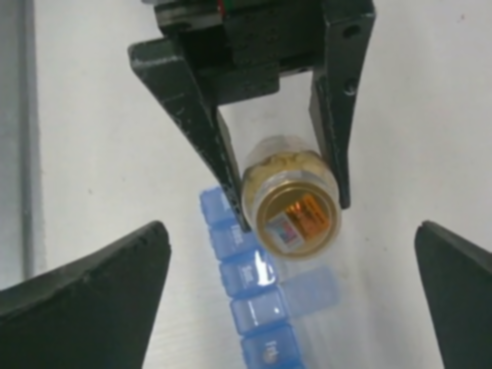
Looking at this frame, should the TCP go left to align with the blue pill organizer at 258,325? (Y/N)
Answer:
Y.
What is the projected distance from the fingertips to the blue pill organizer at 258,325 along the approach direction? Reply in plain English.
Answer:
About 32 mm along the axis.
